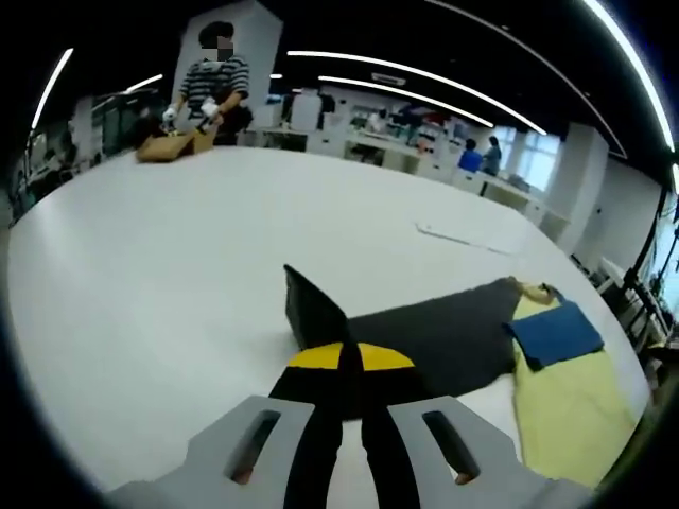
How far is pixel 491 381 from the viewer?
0.172 metres

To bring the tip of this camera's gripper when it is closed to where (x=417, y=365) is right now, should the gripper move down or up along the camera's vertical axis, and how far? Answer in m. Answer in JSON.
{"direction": "down", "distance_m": 0.059}

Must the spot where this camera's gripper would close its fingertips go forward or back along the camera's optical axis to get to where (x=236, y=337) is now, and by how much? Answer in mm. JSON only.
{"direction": "forward", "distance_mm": 54}

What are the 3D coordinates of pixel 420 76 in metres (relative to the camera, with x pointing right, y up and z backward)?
(1.877, 4.517, -4.378)

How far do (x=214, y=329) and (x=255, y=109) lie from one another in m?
2.697

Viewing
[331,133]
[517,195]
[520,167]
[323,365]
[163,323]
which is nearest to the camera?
[323,365]

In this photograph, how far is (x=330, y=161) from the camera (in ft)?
2.890

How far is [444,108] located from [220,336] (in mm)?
6632

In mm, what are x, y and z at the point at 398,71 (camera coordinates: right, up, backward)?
(1283, 4608, -4373)

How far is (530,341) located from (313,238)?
361 mm

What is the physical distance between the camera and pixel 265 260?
281mm

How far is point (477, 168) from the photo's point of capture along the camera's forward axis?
2.208 m

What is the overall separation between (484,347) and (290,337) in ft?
0.703

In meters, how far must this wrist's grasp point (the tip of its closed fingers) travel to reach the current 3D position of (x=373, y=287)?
0.156

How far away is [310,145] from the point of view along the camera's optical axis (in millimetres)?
2065

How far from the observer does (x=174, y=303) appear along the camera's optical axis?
0.608 feet

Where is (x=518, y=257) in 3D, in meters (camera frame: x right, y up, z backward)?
(0.429, -0.018, -0.453)

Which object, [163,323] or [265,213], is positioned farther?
[265,213]

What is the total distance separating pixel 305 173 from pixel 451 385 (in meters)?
0.662

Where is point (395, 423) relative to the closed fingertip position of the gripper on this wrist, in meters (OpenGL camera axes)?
(0.016, 0.001, 0.075)

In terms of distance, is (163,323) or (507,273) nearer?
(163,323)

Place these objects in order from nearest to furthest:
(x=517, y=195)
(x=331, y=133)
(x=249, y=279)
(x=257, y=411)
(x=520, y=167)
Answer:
(x=257, y=411) < (x=249, y=279) < (x=331, y=133) < (x=517, y=195) < (x=520, y=167)

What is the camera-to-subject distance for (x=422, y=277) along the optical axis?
31.4 centimetres

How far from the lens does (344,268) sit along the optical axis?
299 mm

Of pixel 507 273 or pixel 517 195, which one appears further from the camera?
pixel 517 195

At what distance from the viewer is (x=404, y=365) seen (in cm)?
8.4

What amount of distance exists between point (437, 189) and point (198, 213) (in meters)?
0.798
